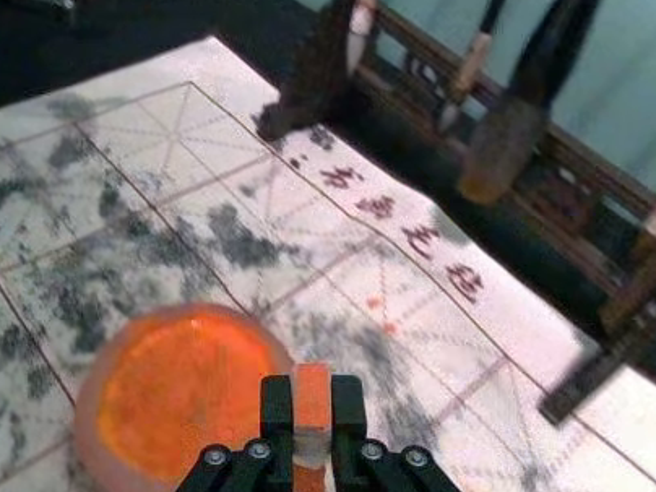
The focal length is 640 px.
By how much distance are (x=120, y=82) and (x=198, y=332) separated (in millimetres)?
240

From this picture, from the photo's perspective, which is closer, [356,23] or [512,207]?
[512,207]

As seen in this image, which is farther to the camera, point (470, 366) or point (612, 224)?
point (612, 224)

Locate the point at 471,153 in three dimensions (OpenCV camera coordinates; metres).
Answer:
(0.075, -0.049, 0.338)

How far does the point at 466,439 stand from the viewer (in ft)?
1.047

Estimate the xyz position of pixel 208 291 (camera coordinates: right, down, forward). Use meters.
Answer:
(-0.066, 0.025, 0.354)

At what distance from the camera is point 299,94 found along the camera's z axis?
44.0cm

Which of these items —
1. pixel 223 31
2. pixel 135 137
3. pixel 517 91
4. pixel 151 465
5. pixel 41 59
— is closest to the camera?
pixel 151 465

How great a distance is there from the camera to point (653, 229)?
0.975 ft

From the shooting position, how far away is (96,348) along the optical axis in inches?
12.52

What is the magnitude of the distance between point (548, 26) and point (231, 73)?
27.7 cm

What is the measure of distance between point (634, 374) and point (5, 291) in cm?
34.1

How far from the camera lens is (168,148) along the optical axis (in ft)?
1.397

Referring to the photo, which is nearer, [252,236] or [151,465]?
[151,465]

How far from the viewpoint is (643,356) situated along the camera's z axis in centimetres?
38.0

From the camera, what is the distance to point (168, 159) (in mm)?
419

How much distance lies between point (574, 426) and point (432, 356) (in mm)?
78

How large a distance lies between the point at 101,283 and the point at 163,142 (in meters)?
0.126

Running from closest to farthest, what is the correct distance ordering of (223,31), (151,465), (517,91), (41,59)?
1. (151,465)
2. (517,91)
3. (41,59)
4. (223,31)

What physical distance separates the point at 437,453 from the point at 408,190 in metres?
0.180

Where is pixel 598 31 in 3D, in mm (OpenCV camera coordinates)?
(177, -141, 421)

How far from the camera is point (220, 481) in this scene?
140 mm

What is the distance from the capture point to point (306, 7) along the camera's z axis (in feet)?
1.937
